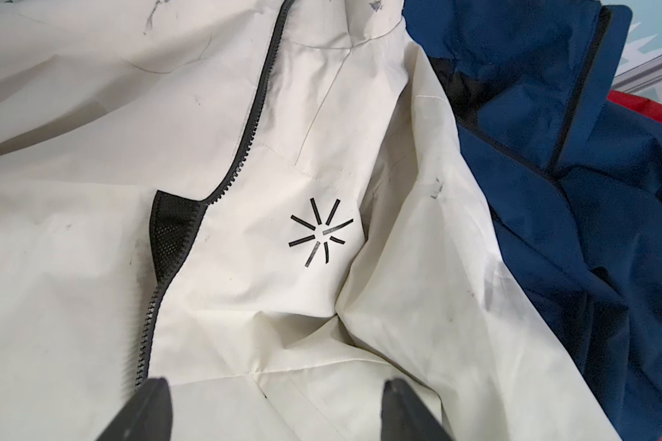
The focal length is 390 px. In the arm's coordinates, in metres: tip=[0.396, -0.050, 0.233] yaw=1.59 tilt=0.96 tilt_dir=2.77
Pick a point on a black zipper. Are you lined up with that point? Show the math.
Black zipper: at (607, 15)
Going straight down, the gripper lands at: (134, 372)
Offset right in the picture ≈ 0.325 m
Offset up in the picture ≈ 0.260 m
Picture right, in the arm's axes = (cos(yaw), sin(yaw)) = (cos(1.59), sin(1.59)) = (-0.019, 1.000)
Picture up, in the arm's axes = (-sin(yaw), cos(yaw)) = (-1.000, -0.019)
Move = offset right × picture right + offset up × picture up = 0.325 × (-0.019, 1.000) + 0.260 × (-1.000, -0.019) = (-0.266, 0.320) m
Target = tip + move = (0.396, -0.050) + (-0.266, 0.320) = (0.130, 0.270) m
Distance to move = √((-0.266)² + 0.320²) = 0.416 m
Lined up (within 0.02 m)? 0.416 ≥ 0.02, so no
